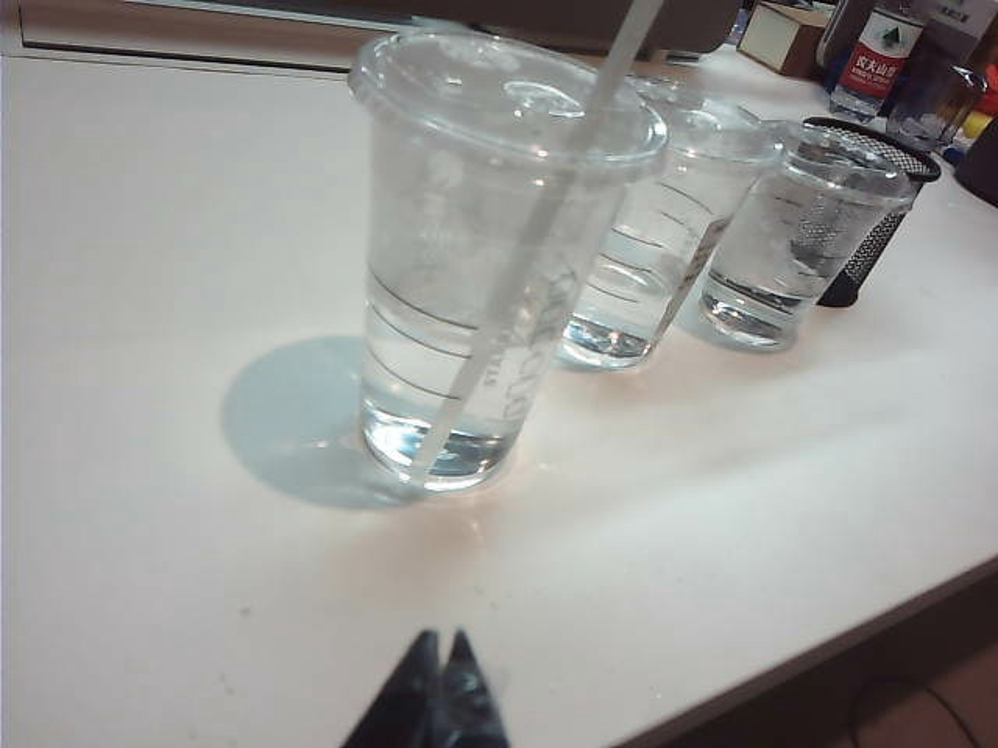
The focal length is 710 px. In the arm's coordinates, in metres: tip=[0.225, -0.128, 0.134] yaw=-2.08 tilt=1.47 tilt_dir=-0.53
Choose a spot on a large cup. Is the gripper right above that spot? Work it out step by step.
Large cup: pixel (476, 112)
Where the gripper would land: below the picture
Gap right in the picture ≈ -0.009 m
Gap up in the picture ≈ 0.149 m
Picture right, in the arm's axes = (cos(yaw), sin(yaw)) = (cos(-2.08), sin(-2.08)) = (-0.487, -0.873)
Picture up, in the arm's axes = (-sin(yaw), cos(yaw)) = (0.873, -0.487)
Move = gap right × picture right + gap up × picture up = -0.009 × (-0.487, -0.873) + 0.149 × (0.873, -0.487) = (0.134, -0.065) m
Target = tip + move = (0.225, -0.128) + (0.134, -0.065) = (0.359, -0.193) m
Length of the move = √(0.134² + (-0.065)²) = 0.149 m
Lined up (within 0.02 m)? 0.149 ≥ 0.02, so no
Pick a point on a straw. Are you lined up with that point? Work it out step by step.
Straw: pixel (465, 377)
Where the gripper would land: below the picture
Gap right in the picture ≈ 0.004 m
Gap up in the picture ≈ 0.152 m
Picture right, in the arm's axes = (cos(yaw), sin(yaw)) = (cos(-2.08), sin(-2.08)) = (-0.487, -0.873)
Picture up, in the arm's axes = (-sin(yaw), cos(yaw)) = (0.873, -0.487)
Move = gap right × picture right + gap up × picture up = 0.004 × (-0.487, -0.873) + 0.152 × (0.873, -0.487) = (0.131, -0.078) m
Target = tip + move = (0.225, -0.128) + (0.131, -0.078) = (0.356, -0.206) m
Length of the move = √(0.131² + (-0.078)²) = 0.152 m
Lined up (within 0.02 m)? 0.152 ≥ 0.02, so no
